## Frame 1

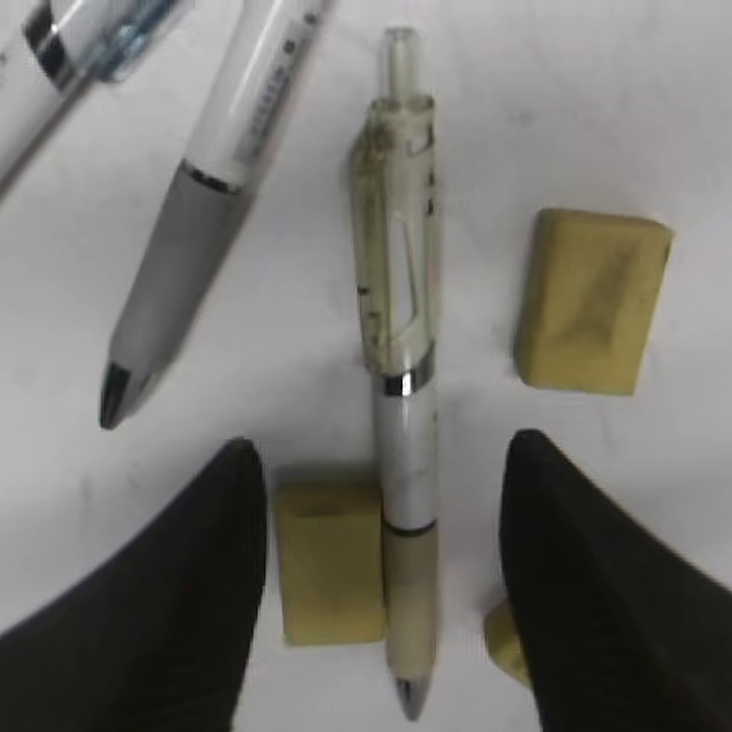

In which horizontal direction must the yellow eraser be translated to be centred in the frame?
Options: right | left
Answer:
left
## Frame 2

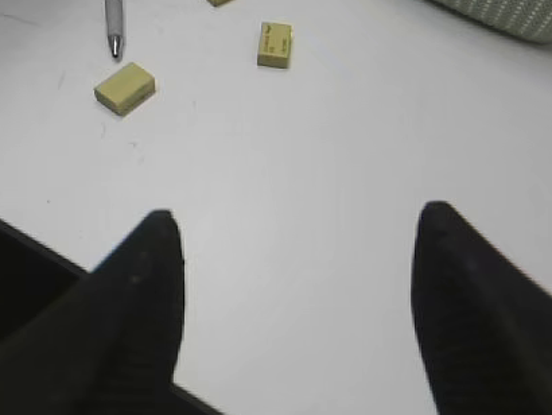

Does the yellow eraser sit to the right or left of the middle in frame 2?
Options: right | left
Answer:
left
